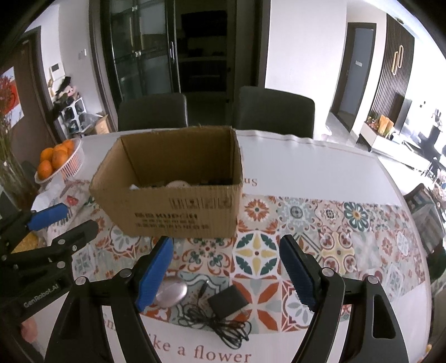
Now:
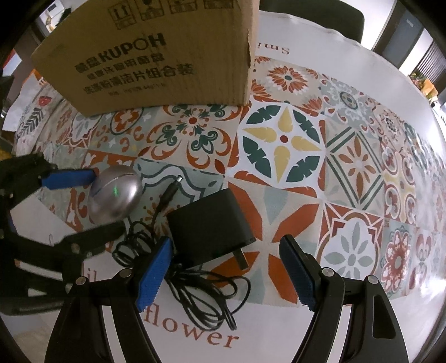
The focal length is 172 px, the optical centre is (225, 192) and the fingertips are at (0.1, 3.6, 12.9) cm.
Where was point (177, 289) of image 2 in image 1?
[215, 330]
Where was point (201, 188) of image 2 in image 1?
[219, 284]
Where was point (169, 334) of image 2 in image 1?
[210, 361]
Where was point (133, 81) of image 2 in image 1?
[173, 228]
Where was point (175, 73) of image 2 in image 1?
[199, 228]
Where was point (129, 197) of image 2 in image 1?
[183, 293]
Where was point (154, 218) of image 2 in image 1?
[197, 301]
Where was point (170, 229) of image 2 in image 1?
[210, 306]
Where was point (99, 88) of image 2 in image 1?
[147, 226]
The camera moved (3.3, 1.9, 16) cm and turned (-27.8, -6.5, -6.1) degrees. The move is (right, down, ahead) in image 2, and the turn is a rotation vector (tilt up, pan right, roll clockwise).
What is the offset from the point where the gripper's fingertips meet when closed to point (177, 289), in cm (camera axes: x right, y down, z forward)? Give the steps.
Match in image 1: (215, 330)
Lens distortion: too large to triangulate
Depth ≈ 12.4 cm
Right of the camera ≈ -4.1 cm
Down from the camera ≈ 8.2 cm
From the fingertips = (right, down, depth) - fingertips = (-4.1, 8.2, 12.4) - (0.1, 3.6, 12.9) = (-4.2, 4.6, -0.5) cm
If I closed now, would that point be between the fingertips? no
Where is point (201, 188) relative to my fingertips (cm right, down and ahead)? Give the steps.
Match in image 1: (219, 284)
Lens distortion: too large to triangulate
Depth ≈ 14.5 cm
Right of the camera = (x - centre x) * depth / focal length = (201 - 225) * 14.5 / 172 = -2.0 cm
Down from the camera = (y - centre y) * depth / focal length = (188 - 192) * 14.5 / 172 = -0.3 cm
From the fingertips = (right, down, depth) - fingertips = (-2.0, -0.3, 14.5) - (0.1, 3.6, 12.9) = (-2.1, -3.9, 1.6) cm
If I closed now, would that point be between the fingertips? no
